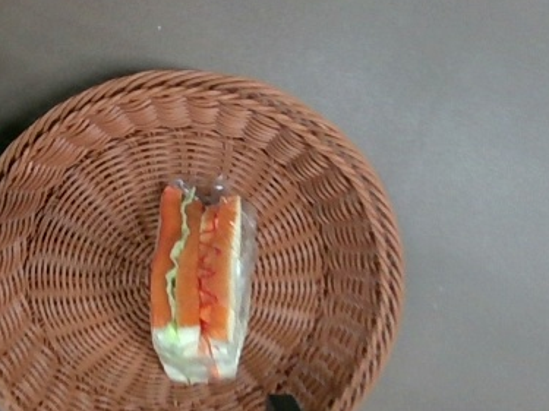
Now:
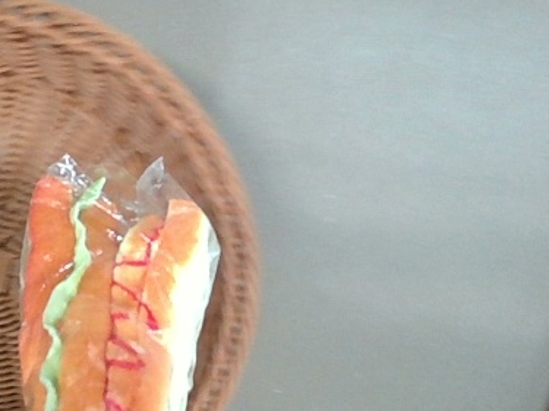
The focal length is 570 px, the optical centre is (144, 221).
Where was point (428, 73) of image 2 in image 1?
[544, 219]
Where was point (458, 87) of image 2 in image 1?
out of view
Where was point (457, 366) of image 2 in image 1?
out of view
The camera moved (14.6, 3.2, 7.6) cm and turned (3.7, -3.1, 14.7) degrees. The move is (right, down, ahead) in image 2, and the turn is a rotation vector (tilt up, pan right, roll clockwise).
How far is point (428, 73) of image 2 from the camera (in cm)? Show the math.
Match in image 1: (544, 219)
Lens distortion: small
With the camera's turn undone = (544, 219) rotated by (-3.7, 3.1, -14.7) degrees = (580, 147)
Disparity in x = 580 - 428 = 152 px
Pixels from centre = 580 - 144 = 436 px
Depth = (focal length · move right - pixels from centre · move ahead) / disparity = (570 · 14.6 - 436 · 7.6) / 152 = (8322 - 3313.6) / 152 = 5008.4 / 152 = 32.9 cm
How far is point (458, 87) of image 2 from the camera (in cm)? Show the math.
Match in image 1: out of view, so can't triangulate
Estimated depth ≈ 32.3 cm
